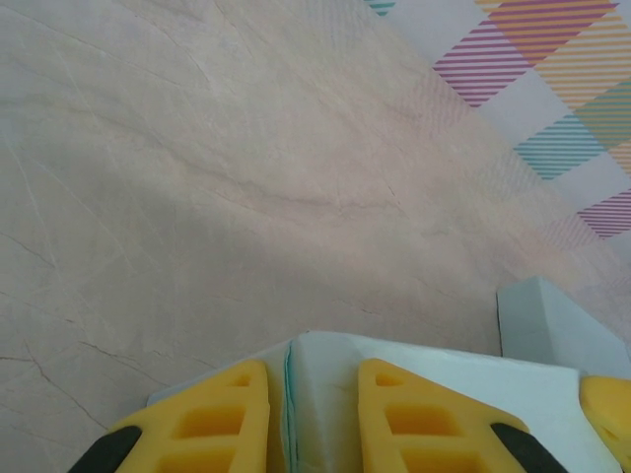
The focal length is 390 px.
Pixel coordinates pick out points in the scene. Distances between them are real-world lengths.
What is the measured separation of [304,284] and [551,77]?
447 millimetres

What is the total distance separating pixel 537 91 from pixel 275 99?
1.267 ft

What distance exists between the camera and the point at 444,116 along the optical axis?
0.443m

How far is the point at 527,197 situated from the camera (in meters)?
0.497

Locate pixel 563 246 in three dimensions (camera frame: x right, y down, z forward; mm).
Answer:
(332, 12, 502)

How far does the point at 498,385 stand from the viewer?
0.402 ft

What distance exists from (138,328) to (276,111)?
17.5 centimetres

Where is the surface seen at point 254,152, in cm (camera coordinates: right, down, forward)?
(-3.5, -5.4, 24.4)

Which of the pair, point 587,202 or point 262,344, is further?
point 587,202

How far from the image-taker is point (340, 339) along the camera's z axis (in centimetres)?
9.5

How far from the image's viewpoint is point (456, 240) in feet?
1.140

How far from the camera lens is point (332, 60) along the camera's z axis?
347 mm

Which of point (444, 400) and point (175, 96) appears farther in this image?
point (175, 96)

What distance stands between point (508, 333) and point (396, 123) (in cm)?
21.2

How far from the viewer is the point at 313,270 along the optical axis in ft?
0.764

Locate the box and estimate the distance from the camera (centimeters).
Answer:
[523,384], 13.0 centimeters

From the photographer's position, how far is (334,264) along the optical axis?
0.806 ft

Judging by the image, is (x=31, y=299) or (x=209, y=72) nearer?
(x=31, y=299)
